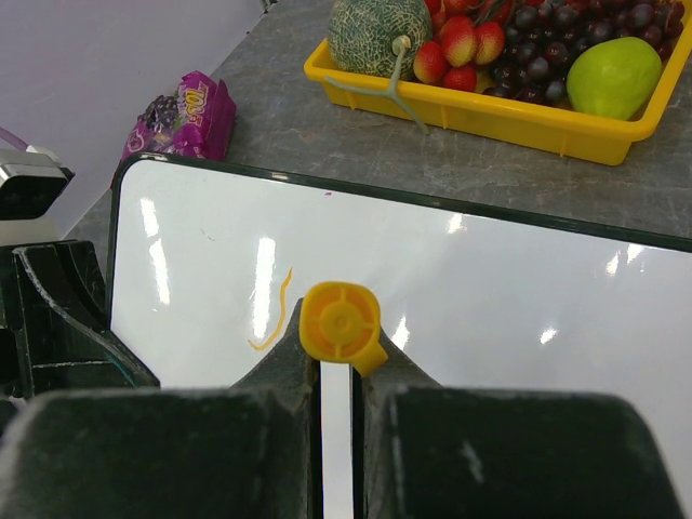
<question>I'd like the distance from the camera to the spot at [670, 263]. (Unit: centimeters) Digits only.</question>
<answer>17.1</answer>
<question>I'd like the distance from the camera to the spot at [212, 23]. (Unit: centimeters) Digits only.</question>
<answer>72.8</answer>
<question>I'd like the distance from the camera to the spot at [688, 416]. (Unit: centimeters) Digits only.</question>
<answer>17.6</answer>
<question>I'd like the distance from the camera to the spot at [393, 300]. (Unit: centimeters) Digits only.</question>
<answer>21.3</answer>
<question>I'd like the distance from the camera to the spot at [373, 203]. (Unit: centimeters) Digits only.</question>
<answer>21.1</answer>
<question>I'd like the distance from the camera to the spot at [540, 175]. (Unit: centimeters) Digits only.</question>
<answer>41.2</answer>
